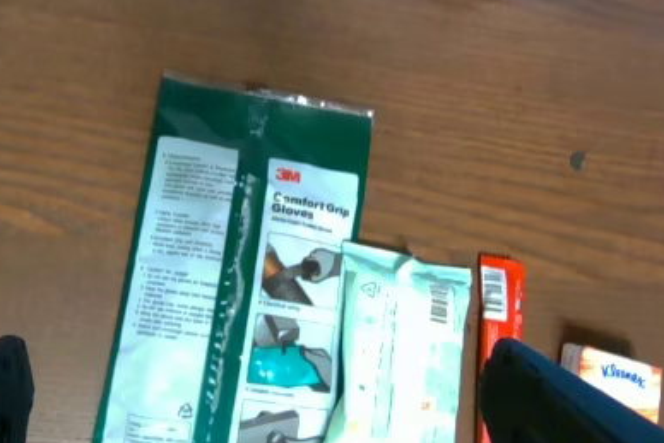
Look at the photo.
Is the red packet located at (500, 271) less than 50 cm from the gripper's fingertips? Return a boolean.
True
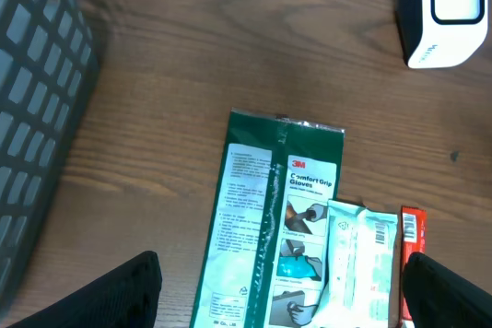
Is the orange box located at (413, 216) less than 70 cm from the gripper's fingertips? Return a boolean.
True
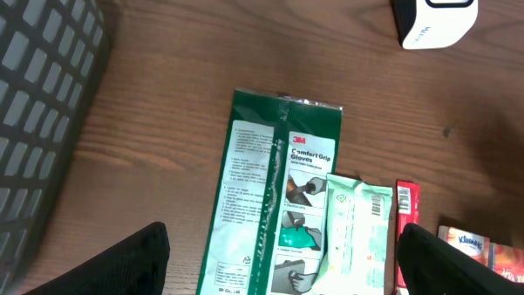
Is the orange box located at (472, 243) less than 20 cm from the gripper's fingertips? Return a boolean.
False
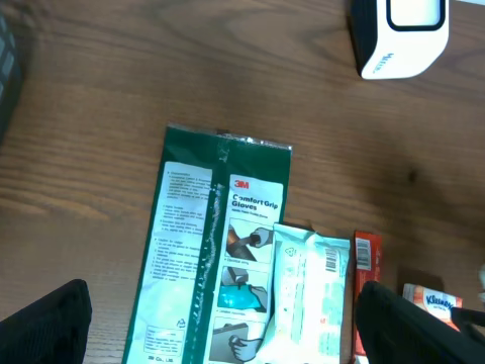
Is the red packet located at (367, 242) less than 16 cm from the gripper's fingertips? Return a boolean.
False
